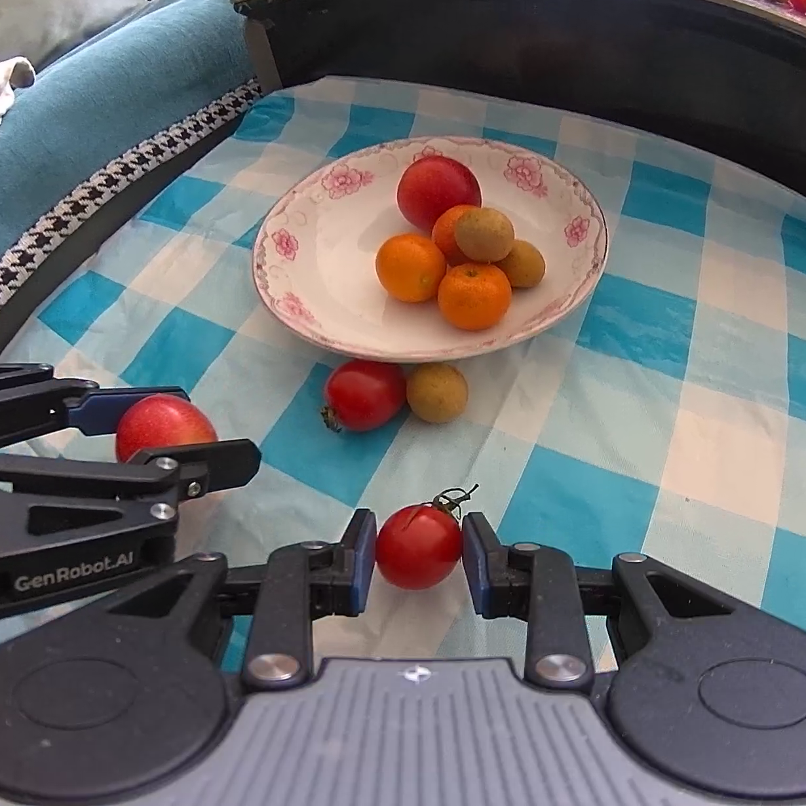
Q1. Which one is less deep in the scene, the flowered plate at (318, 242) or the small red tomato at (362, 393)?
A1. The small red tomato.

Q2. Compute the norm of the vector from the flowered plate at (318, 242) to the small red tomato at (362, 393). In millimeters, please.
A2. 122 mm.

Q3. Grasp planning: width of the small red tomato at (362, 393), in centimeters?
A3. 3.4 cm.

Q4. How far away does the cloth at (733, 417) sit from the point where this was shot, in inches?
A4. 7.5 in.

